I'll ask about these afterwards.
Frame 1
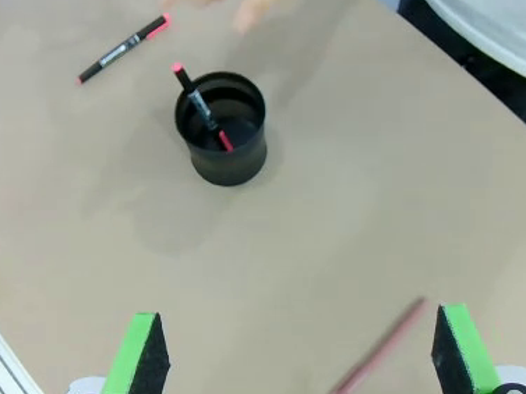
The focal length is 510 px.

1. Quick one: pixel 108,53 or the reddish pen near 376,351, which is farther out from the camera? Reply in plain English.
Pixel 108,53 sits farther back.
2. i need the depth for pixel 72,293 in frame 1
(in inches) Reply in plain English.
Roughly 19.8 inches from the viewpoint.
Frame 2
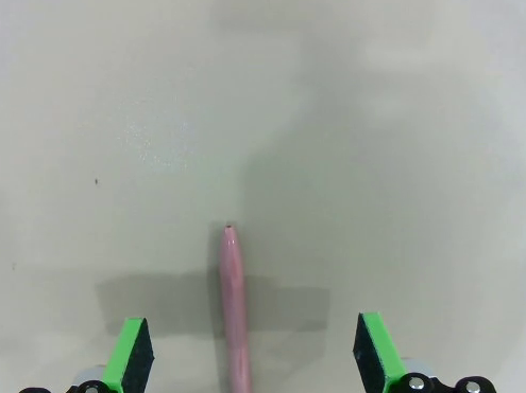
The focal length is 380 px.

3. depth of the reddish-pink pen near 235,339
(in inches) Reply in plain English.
I'd estimate 6.1 inches.
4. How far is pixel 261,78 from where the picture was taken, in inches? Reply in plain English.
That's 5.0 inches.
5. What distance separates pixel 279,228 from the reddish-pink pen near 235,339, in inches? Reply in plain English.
Roughly 2.1 inches in a straight line.
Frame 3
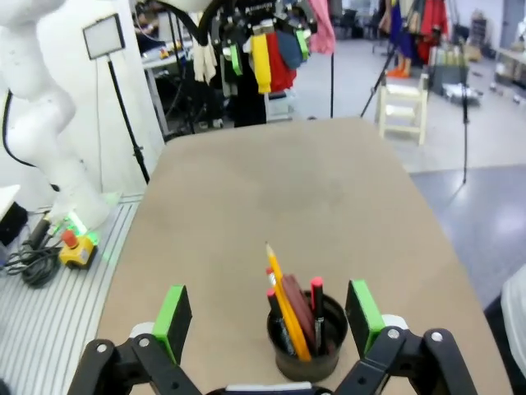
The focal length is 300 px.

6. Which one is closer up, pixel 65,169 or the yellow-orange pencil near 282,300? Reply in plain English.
The yellow-orange pencil near 282,300 is closer.
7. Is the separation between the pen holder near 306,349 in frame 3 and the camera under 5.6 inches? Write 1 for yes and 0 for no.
0
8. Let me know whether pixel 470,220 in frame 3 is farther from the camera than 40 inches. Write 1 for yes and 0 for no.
1
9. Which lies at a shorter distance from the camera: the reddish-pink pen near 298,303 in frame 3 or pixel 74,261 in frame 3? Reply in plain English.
The reddish-pink pen near 298,303 in frame 3 is closest.
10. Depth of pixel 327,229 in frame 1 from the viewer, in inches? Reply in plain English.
It's about 20.4 inches away.
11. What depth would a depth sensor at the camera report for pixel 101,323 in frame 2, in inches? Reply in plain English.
About 6.1 inches from the camera.
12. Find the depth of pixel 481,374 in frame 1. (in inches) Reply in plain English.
Pixel 481,374 in frame 1 sits about 3.9 inches away.
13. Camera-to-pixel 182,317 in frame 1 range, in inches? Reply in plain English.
About 19.5 inches.
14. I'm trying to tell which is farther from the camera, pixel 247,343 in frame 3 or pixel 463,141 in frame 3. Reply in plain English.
That's pixel 463,141 in frame 3.
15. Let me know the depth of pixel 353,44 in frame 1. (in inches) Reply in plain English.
22.8 inches from the camera.
